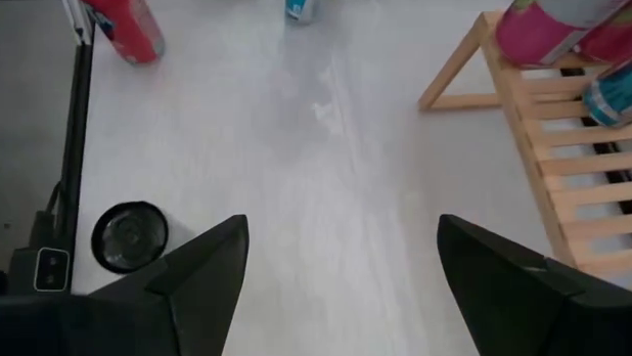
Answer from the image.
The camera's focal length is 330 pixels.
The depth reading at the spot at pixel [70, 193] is 40 centimeters.
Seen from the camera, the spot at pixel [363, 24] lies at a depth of 53 centimeters.
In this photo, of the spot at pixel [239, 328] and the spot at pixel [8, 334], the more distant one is the spot at pixel [239, 328].
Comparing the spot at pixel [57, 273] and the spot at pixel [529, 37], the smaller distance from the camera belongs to the spot at pixel [529, 37].
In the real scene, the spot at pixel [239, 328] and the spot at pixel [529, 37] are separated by 40 centimeters, point to point.
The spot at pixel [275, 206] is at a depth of 42 centimeters.
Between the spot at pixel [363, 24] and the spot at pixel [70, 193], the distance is 48 centimeters.
